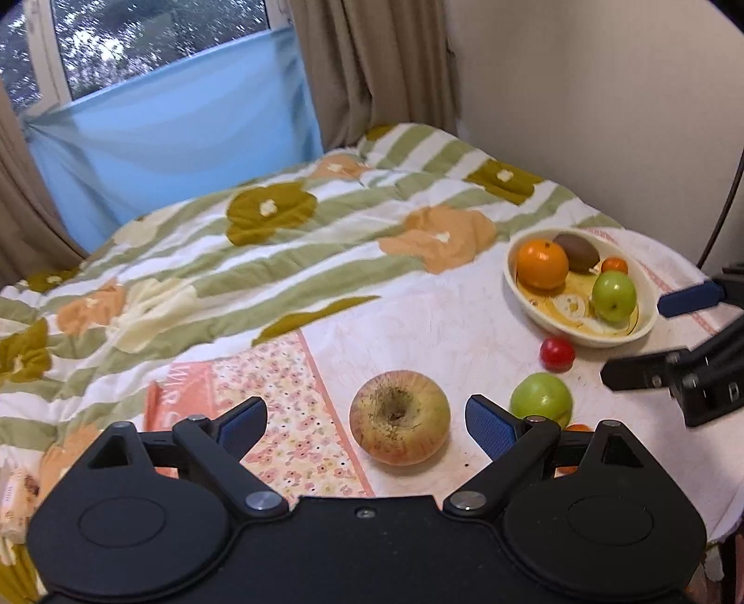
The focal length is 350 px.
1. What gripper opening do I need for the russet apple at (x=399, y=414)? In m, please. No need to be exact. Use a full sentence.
The real-world width of the russet apple at (x=399, y=414) is close to 0.07 m.
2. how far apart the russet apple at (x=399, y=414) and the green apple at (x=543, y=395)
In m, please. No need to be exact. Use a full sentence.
The vector from the russet apple at (x=399, y=414) to the green apple at (x=543, y=395) has a length of 0.11 m.
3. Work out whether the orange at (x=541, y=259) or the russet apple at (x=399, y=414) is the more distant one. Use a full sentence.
From the camera's viewpoint, the farther of the orange at (x=541, y=259) and the russet apple at (x=399, y=414) is the orange.
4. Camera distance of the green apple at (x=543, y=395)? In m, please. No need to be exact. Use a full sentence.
The z-distance from the camera to the green apple at (x=543, y=395) is 0.23 m.
